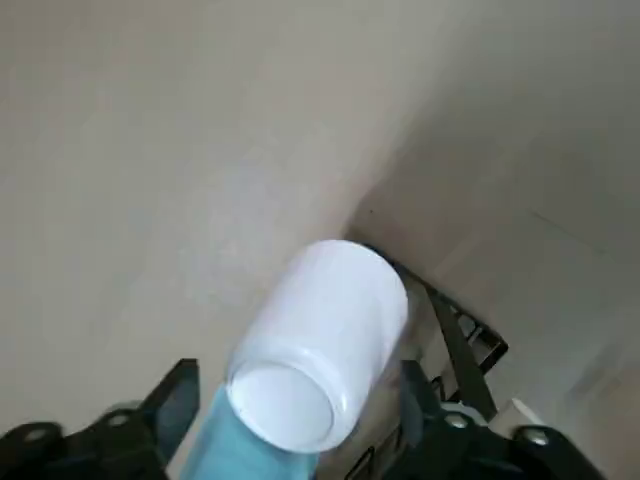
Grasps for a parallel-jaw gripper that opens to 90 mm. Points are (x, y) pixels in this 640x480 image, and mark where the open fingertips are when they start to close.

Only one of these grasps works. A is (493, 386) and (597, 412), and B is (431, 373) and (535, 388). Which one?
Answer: B

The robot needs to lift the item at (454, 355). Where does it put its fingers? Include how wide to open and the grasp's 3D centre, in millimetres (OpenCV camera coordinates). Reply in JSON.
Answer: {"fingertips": [[437, 405], [534, 364]], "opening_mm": 42, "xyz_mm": [66, 57, 156]}

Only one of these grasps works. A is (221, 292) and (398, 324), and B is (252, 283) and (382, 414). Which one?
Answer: B

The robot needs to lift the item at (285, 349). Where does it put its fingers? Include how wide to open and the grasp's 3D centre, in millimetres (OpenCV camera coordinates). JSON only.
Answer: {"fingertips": [[247, 284], [389, 403]], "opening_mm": 81, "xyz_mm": [-1, 43, 169]}

